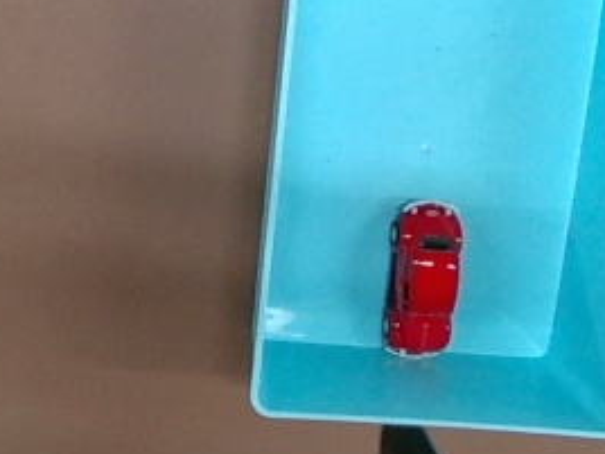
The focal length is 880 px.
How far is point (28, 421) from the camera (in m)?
0.647
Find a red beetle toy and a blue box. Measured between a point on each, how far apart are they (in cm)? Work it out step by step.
Red beetle toy: pixel (425, 233), depth ≈ 59.4 cm
Blue box: pixel (486, 59), depth ≈ 60.8 cm
Difference across the image ≈ 12.8 cm
Depth difference = 60.8 - 59.4 = 1.4 cm
Distance = sqrt(difference across the image^2 + depth difference^2) = sqrt(12.8^2 + 1.4^2) = 12.9 cm
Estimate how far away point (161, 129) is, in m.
0.614
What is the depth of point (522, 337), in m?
0.640
